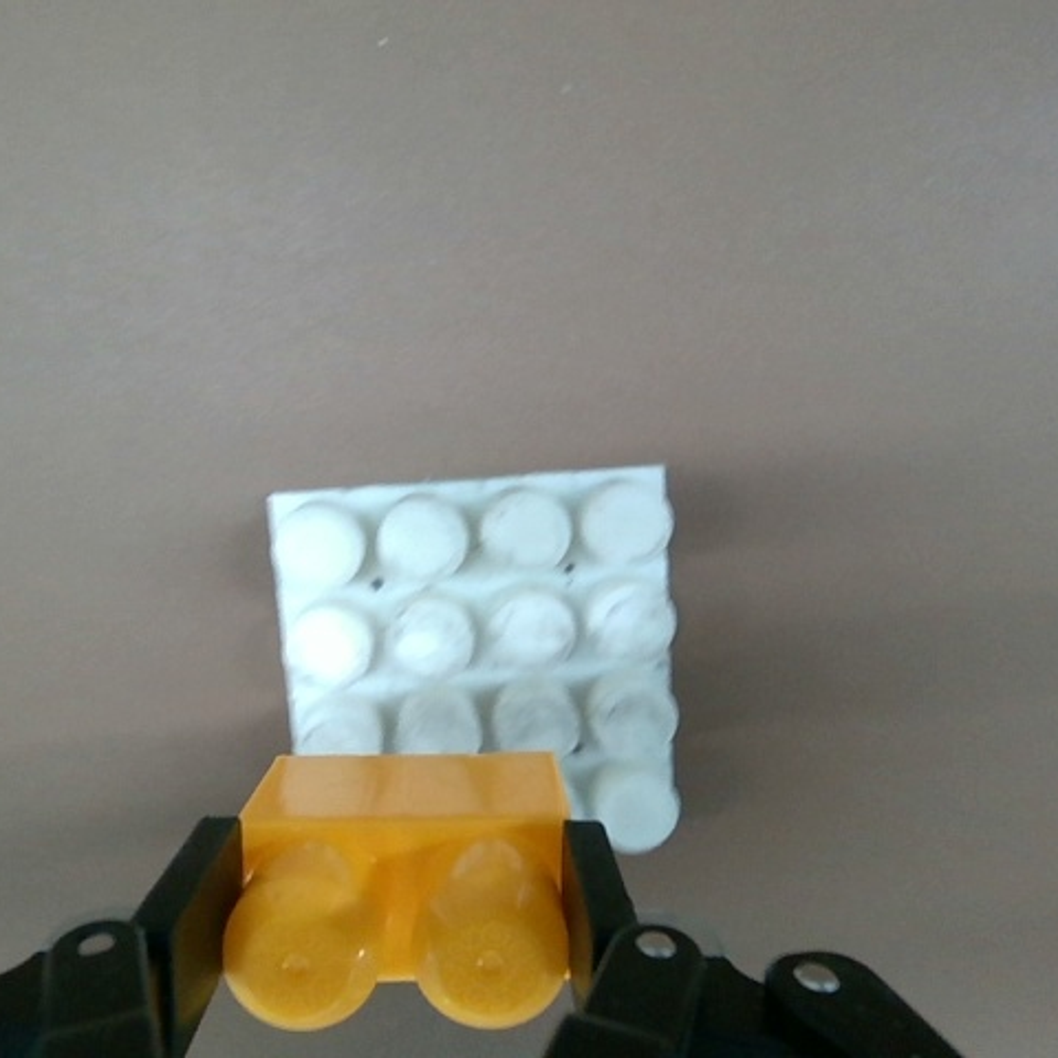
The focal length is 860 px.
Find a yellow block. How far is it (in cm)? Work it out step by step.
Position in the image: (395, 869)
Edges: (242, 893), (558, 889)
Apparent size = sqrt((558 - 242)^2 + (893 - 889)^2) = 316 px
True size ≈ 5.2 cm
Distance = focal length * true size / apparent size = 860 * 5.2 / 316 = 14.2 cm
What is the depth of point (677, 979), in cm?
10.6
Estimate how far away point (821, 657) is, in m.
0.298
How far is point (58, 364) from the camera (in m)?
0.266
